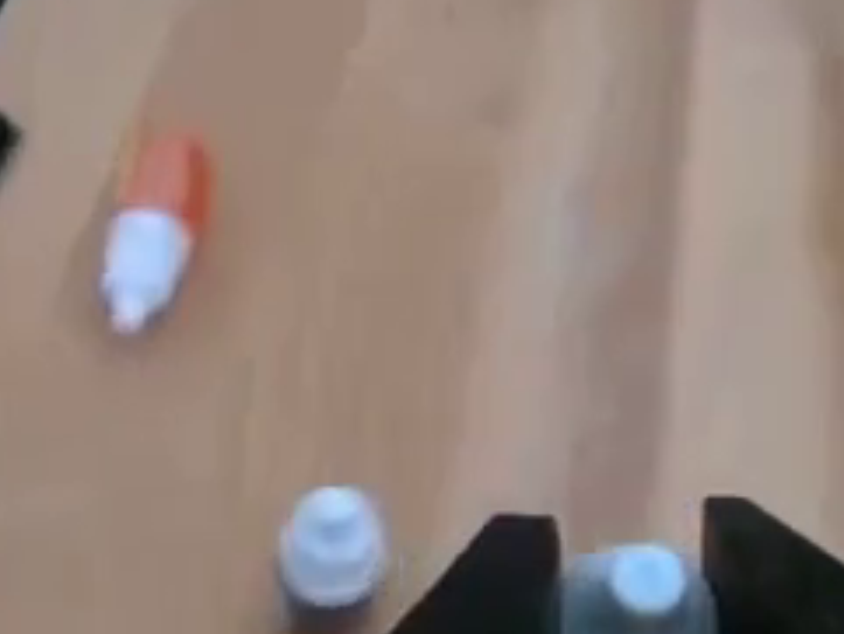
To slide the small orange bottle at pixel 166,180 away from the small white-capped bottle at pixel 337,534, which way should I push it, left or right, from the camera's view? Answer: left
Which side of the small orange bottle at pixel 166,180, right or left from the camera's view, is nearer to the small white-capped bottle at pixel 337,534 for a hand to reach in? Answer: right
